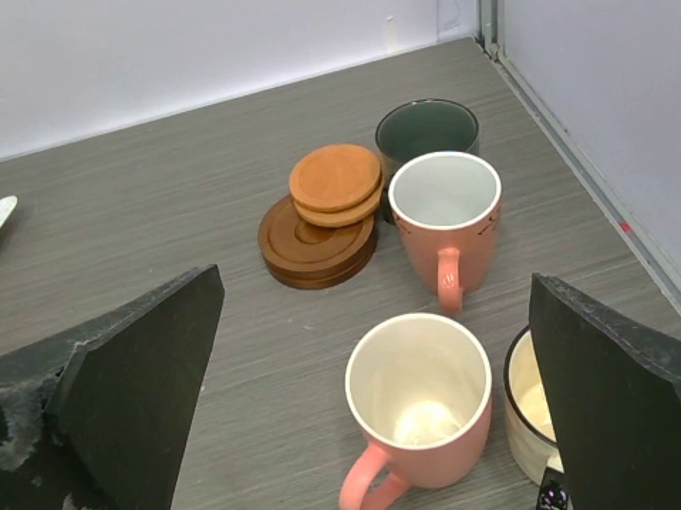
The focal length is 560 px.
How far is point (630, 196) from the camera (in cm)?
53.1
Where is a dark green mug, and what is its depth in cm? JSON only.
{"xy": [422, 127], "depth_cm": 51.2}
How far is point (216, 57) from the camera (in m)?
0.71
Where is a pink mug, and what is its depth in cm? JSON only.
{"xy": [418, 370], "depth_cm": 36.0}
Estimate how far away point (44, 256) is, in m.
0.57
